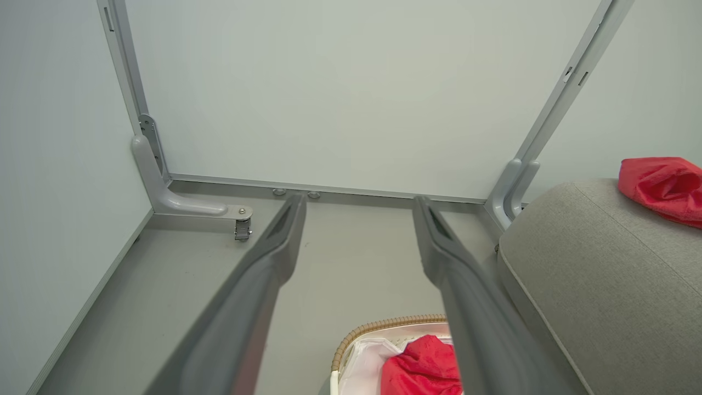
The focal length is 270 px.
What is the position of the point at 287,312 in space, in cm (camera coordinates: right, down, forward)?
(-13.5, 21.1, 56.0)

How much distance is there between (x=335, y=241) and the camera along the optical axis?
731mm

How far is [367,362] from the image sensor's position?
0.420m

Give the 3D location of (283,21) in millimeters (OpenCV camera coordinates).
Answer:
(-144, -398, 553)

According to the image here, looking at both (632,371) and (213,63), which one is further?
(213,63)

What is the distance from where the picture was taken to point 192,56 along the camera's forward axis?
0.582 metres

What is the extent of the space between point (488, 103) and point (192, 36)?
28.23 inches

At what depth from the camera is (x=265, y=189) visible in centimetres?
84.6

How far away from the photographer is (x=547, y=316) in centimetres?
50.0

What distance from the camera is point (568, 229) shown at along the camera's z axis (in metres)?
0.493

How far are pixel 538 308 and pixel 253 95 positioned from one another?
30.63 inches

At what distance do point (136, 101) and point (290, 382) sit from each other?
704 millimetres

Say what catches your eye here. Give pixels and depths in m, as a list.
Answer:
- seat (603, 274): 0.418 m
- basket (378, 327): 0.398 m

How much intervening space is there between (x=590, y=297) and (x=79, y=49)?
891mm

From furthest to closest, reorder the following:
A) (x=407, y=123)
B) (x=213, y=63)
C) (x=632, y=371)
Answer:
(x=407, y=123) → (x=213, y=63) → (x=632, y=371)

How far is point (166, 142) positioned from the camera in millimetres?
710

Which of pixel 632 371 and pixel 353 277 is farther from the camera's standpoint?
pixel 353 277

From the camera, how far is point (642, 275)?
371 mm
